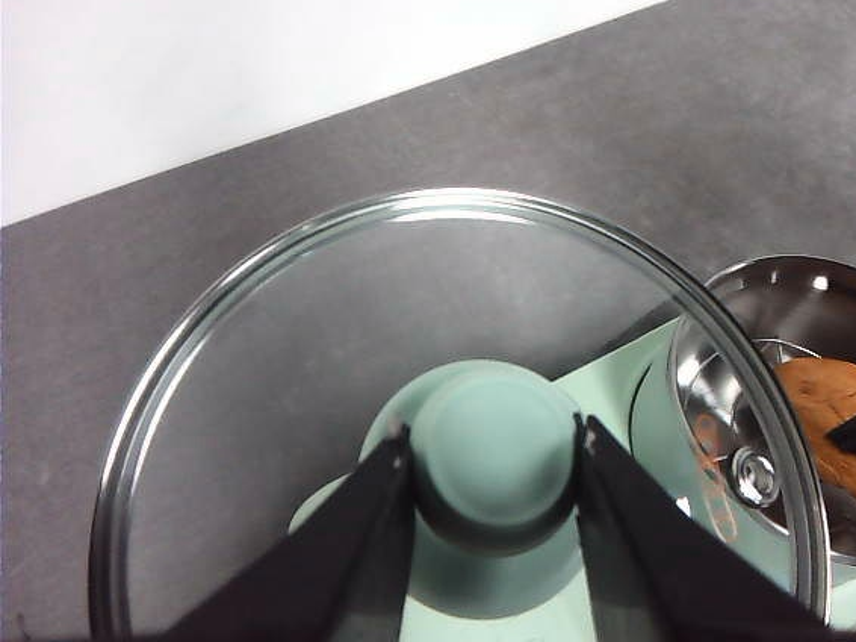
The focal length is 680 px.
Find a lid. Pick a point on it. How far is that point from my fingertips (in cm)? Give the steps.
Where the fingertips would meet: at (501, 444), depth ≈ 12.3 cm
Lid: at (334, 335), depth ≈ 41.9 cm
Forward = object depth − fingertip depth = 41.9 − 12.3 = 29.6 cm
Right of the fingertips ≈ -9.9 cm
Down from the fingertips ≈ 0.5 cm
Total distance = √(forward² + right² + down²) = √(29.6² + (-9.9)² + 0.5²) = 31.2 cm
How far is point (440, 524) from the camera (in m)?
0.107
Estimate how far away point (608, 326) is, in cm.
49.4
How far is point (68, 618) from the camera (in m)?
0.375
